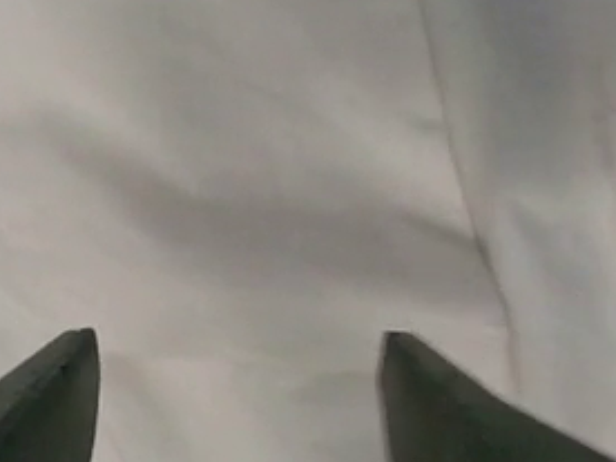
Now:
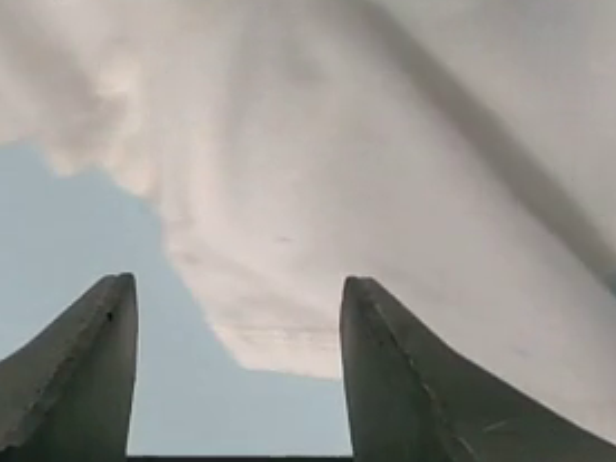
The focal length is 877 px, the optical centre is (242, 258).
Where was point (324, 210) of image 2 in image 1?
out of view
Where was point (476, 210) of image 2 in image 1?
out of view
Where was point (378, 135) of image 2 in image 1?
out of view
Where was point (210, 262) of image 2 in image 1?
out of view
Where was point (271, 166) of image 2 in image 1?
out of view
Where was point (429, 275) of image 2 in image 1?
out of view
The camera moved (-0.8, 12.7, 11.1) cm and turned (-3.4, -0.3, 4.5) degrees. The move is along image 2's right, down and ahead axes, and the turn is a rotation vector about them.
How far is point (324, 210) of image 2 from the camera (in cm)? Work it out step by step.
Match in image 1: out of view, so can't triangulate
Depth ~ 23.0 cm
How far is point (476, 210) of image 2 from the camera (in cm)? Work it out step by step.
Match in image 1: out of view, so can't triangulate
Depth ~ 21.1 cm
